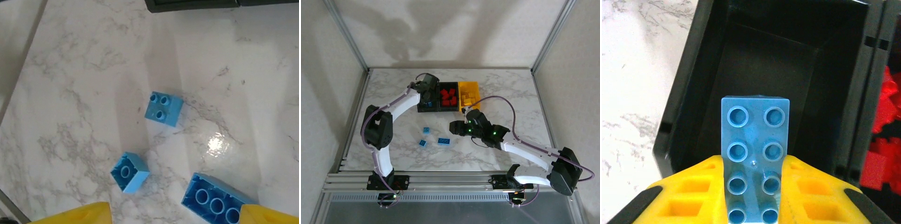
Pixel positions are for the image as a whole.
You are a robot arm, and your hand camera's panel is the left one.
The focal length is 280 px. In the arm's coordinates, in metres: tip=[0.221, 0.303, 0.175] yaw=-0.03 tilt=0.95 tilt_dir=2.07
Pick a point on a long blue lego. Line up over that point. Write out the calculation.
Long blue lego: at (220, 206)
Where the gripper would land: (294, 214)
Error right in the picture ≈ -0.056 m
Error up in the picture ≈ 0.006 m
Picture right, in the arm's axes = (cos(yaw), sin(yaw)) = (cos(-0.03), sin(-0.03)) = (1.000, -0.030)
Picture up, in the arm's axes = (-sin(yaw), cos(yaw)) = (0.030, 1.000)
Move = error right × picture right + error up × picture up = -0.056 × (1.000, -0.030) + 0.006 × (0.030, 1.000) = (-0.056, 0.008) m
Goal = tip + move = (0.221, 0.303) + (-0.056, 0.008) = (0.165, 0.311) m
Length of the move = √((-0.056)² + 0.008²) = 0.057 m
Already lined up (within 0.02 m)? 0.057 ≥ 0.02, so no
